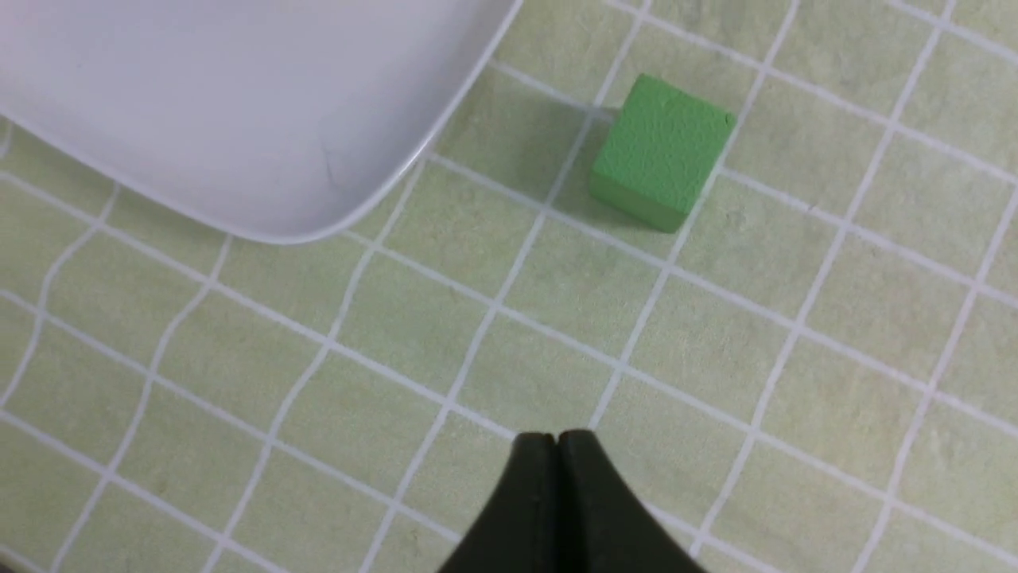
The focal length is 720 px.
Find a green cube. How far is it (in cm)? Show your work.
Position in the image: (670, 134)
Edges: (610, 129), (707, 178)
Span in the image = √((707 − 610)² + (178 − 129)²) = 109 px
Real span ≈ 3.4 cm
Distance = focal length × real span / span in the image = 720 × 3.4 / 109 = 22.5 cm
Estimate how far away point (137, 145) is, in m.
0.267
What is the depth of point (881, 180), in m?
0.258
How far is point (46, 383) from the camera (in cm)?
26.3
